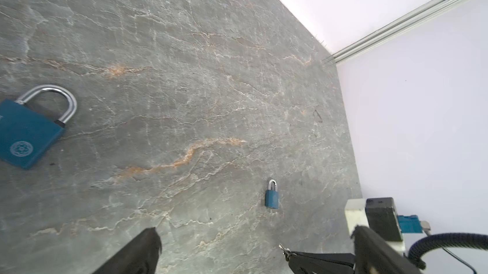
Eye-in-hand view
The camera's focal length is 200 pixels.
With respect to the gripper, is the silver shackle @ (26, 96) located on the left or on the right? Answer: left
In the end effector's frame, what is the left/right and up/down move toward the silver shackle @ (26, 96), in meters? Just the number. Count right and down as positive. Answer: -0.175, -0.040
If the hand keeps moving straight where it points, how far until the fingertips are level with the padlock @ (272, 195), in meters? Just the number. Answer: 0.171
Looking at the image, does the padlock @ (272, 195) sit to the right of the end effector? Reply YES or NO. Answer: YES.
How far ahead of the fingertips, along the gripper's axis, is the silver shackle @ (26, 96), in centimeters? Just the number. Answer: 8.8
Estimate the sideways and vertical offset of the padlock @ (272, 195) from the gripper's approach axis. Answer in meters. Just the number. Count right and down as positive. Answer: 0.036, 0.140
